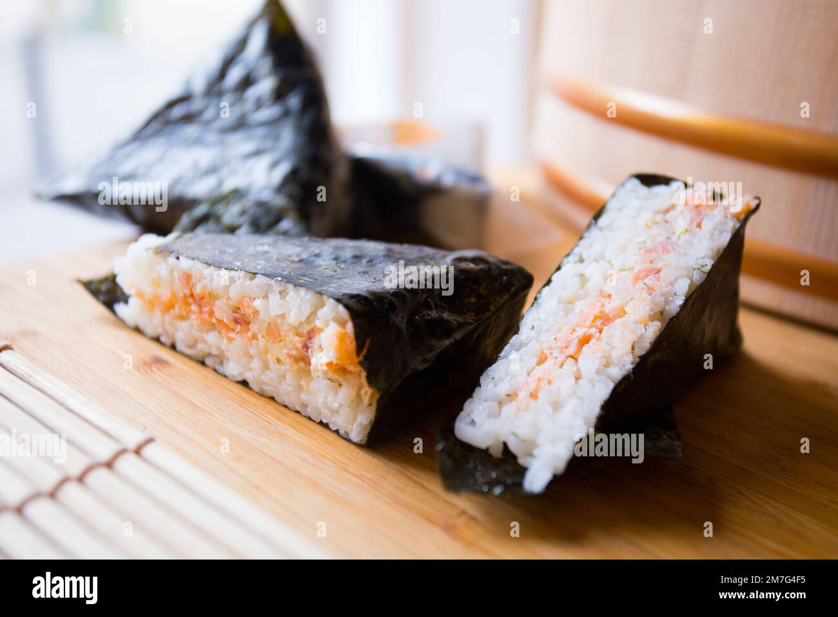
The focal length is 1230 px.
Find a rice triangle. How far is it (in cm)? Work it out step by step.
Location: (325, 317)
Edges: (91, 287), (506, 337)
Size in pixels = √((506 − 91)² + (337 − 287)²) = 418 px
Physical size ≈ 9.6 cm
Depth = focal length × physical size ÷ size in pixels = 1230 × 9.6 ÷ 418 = 28.2 cm
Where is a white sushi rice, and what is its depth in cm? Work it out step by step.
Location: (573, 335)
Edges: (493, 454), (681, 184)
Size in pixels = √((681 − 493)² + (454 − 184)²) = 329 px
Physical size ≈ 7.2 cm
Depth = focal length × physical size ÷ size in pixels = 1230 × 7.2 ÷ 329 = 26.9 cm
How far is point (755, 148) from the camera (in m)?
0.33
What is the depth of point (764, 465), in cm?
27.0
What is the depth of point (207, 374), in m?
0.29
